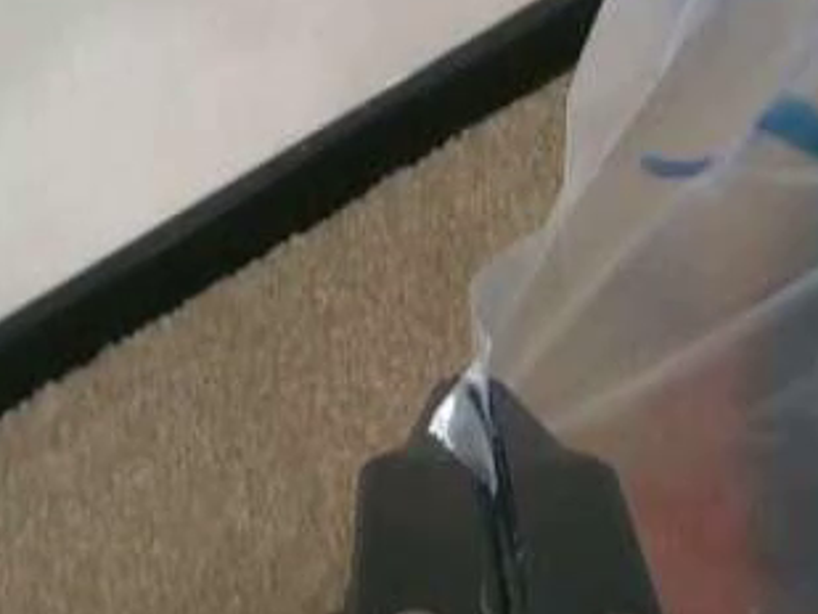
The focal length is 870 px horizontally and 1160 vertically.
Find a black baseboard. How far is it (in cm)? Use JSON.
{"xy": [311, 181], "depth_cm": 50.3}
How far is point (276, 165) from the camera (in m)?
0.49
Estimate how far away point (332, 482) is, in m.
0.48
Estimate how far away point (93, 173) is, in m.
0.43
